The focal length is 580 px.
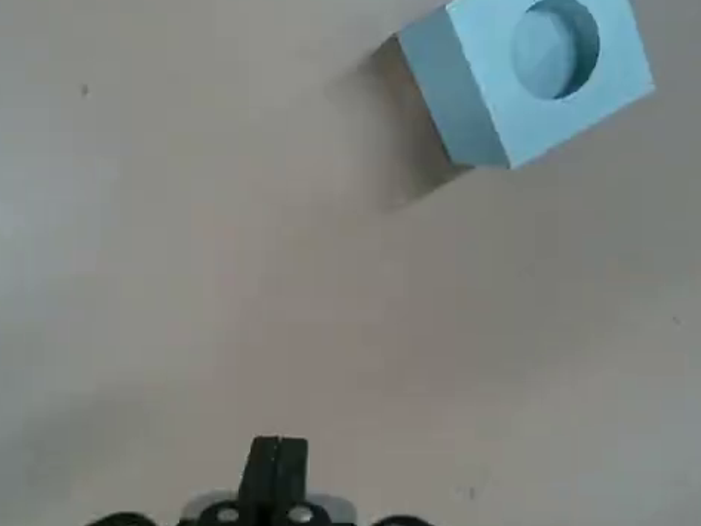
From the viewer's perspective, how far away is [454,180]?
1.284 ft

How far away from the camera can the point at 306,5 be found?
1.138ft

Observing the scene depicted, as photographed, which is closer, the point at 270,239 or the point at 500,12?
the point at 500,12

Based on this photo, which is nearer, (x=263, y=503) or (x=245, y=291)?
(x=263, y=503)

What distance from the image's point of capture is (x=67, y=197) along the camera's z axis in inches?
13.51

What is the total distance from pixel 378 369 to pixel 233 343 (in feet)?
0.346

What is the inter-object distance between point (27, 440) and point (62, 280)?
4.64 inches

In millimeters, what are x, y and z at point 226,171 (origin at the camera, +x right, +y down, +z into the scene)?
(-79, -58, 360)

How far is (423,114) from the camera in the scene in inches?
14.83

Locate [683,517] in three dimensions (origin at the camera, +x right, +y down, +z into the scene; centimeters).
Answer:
(28.6, 22.0, 50.3)

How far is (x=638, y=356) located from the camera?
1.490 ft

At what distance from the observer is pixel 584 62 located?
12.42 inches

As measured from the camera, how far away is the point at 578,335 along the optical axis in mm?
439

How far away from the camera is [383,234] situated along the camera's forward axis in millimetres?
390

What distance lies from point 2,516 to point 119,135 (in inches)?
11.01

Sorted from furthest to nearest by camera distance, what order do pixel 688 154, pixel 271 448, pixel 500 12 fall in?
pixel 688 154 → pixel 500 12 → pixel 271 448

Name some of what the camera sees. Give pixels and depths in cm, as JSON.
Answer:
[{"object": "block", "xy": [529, 64], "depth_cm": 31.4}]

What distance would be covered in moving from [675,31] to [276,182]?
0.926 feet
